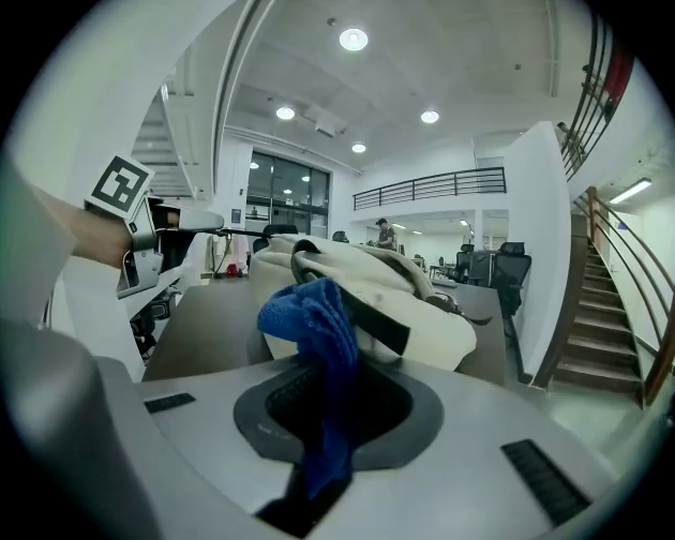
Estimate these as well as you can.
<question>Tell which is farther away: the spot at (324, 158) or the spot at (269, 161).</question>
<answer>The spot at (324, 158).</answer>
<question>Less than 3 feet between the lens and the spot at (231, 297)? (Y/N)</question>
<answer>Y.</answer>
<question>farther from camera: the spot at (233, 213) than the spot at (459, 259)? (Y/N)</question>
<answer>Y.</answer>
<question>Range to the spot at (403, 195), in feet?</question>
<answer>17.9 feet.</answer>
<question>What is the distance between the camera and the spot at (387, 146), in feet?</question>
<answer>17.9 feet.</answer>
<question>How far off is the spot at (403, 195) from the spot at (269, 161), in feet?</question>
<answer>16.9 feet.</answer>
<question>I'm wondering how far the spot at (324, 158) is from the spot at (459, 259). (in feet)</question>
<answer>20.2 feet.</answer>
